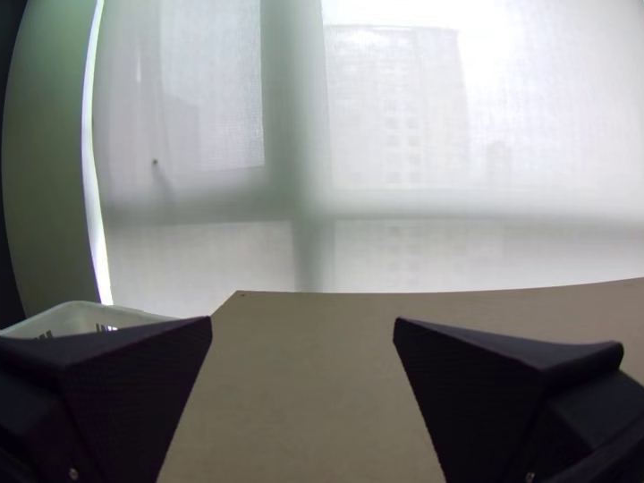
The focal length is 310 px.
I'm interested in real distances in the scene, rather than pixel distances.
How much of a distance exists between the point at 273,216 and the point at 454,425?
57.7 centimetres

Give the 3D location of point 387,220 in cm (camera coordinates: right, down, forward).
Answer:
(13.2, -4.2, 60.8)

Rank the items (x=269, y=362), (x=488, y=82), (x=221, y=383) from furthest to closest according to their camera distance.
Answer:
(x=488, y=82) → (x=269, y=362) → (x=221, y=383)

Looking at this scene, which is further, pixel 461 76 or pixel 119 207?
pixel 119 207

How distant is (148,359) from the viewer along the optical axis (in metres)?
0.062

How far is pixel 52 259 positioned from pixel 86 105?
0.472 m

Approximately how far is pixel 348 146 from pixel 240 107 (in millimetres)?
233

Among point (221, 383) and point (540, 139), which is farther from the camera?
point (540, 139)

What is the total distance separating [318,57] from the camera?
542 millimetres

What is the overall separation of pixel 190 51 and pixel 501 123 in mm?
688

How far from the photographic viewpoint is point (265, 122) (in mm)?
578

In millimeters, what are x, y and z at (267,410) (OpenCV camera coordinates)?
(-50, 162, 260)

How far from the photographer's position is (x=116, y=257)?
655 millimetres

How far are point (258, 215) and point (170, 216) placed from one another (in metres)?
0.203

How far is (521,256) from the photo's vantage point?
593 millimetres

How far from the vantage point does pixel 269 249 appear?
0.634 metres

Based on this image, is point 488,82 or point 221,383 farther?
point 488,82

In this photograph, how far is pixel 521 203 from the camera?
1.870 feet

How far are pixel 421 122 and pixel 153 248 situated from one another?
645 mm

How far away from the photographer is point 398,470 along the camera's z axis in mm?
183

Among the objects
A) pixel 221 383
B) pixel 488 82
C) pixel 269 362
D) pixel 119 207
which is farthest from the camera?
pixel 119 207

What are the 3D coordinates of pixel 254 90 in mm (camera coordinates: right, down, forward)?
(-133, -307, 564)

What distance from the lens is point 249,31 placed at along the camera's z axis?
0.533 meters
